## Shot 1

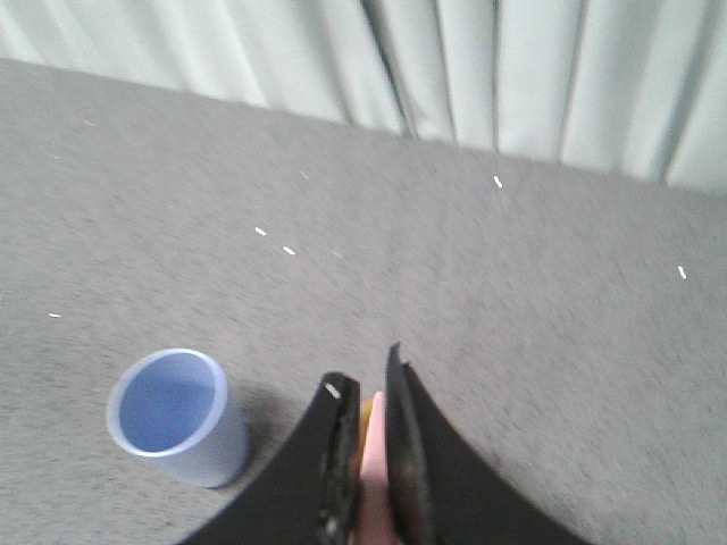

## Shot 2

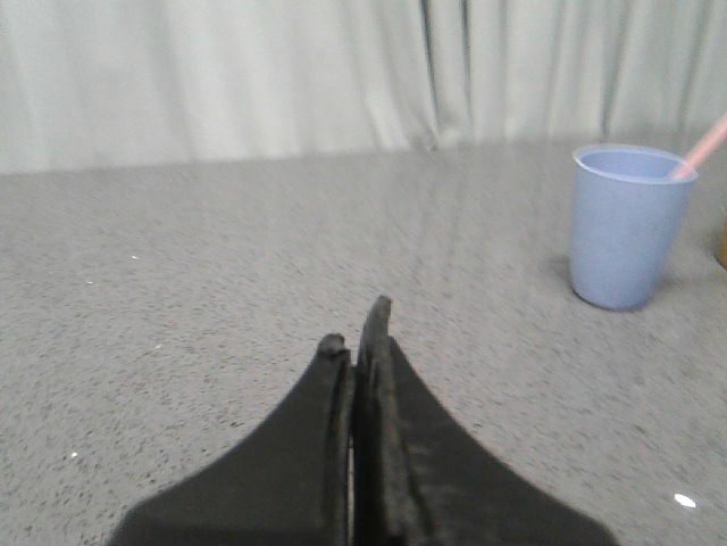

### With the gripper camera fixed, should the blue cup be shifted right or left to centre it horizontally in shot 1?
Right

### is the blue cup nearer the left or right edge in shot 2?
Right

